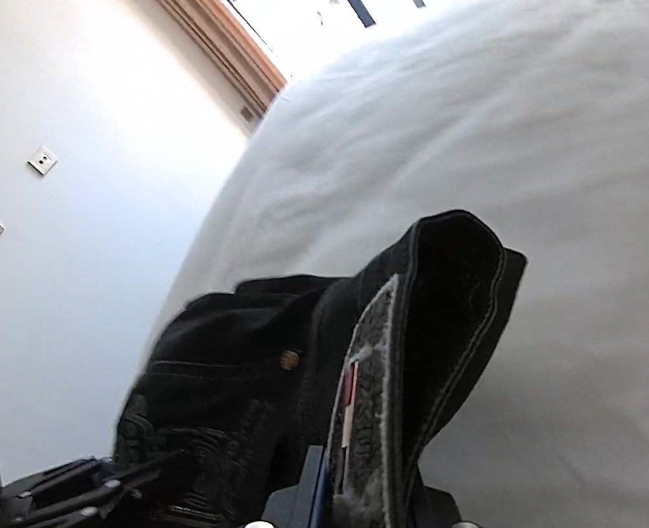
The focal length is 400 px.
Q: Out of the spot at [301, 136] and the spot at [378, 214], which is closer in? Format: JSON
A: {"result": "spot at [378, 214]"}
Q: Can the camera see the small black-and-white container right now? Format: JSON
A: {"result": false}
